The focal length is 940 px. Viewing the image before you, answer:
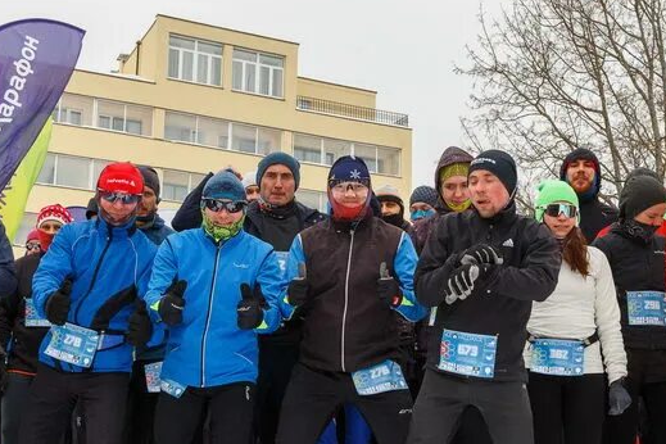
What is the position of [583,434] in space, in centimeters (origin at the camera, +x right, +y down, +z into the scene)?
(130, 110, 481)

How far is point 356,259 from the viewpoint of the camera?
16.3 feet

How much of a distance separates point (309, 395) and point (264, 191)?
146 centimetres

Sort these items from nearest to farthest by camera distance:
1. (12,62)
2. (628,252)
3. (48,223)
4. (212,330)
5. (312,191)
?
(212,330)
(628,252)
(48,223)
(12,62)
(312,191)

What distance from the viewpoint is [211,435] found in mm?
4786

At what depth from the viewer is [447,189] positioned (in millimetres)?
6408

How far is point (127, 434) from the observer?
18.9 feet

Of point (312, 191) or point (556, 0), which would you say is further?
point (312, 191)

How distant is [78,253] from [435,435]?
6.91 ft

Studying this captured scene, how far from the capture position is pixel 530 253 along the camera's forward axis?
4398mm

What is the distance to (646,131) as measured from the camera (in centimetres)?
1907

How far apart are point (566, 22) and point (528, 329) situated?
16.2 m

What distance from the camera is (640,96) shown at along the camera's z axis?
1934 centimetres

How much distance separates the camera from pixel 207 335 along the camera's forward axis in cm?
473

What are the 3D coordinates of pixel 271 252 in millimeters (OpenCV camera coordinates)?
(-326, 164, 5050)

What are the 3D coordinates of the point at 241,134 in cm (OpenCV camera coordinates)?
(-412, -398, 4336)

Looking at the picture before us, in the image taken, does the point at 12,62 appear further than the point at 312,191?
No

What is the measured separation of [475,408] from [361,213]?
47.0 inches

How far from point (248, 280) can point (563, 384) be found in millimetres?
1746

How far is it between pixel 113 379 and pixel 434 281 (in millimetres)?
1744

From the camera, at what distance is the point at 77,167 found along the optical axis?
39.8m

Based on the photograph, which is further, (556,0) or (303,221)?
(556,0)

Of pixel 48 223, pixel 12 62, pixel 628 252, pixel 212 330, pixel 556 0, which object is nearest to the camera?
pixel 212 330
